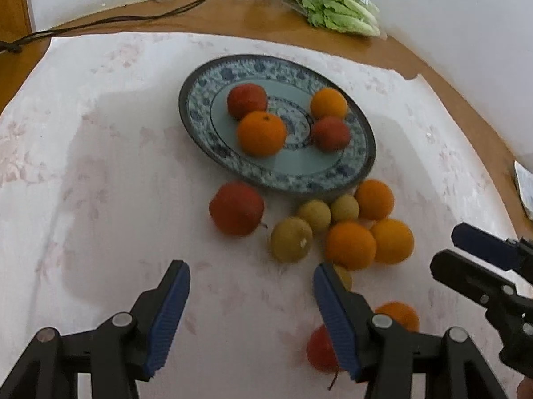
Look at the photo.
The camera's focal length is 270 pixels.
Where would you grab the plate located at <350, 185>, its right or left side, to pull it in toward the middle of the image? Left
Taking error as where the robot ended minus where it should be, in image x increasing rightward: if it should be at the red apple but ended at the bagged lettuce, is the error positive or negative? Positive
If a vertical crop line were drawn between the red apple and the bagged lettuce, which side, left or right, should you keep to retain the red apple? Left
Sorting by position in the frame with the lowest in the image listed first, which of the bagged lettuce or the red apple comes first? The red apple
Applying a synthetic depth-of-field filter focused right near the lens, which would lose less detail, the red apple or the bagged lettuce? The red apple
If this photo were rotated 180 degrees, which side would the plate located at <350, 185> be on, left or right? Left
